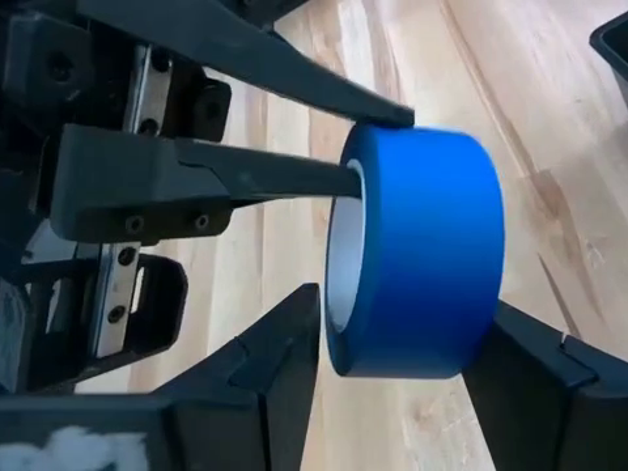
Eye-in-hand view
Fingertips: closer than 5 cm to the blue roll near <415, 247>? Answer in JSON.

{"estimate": true}

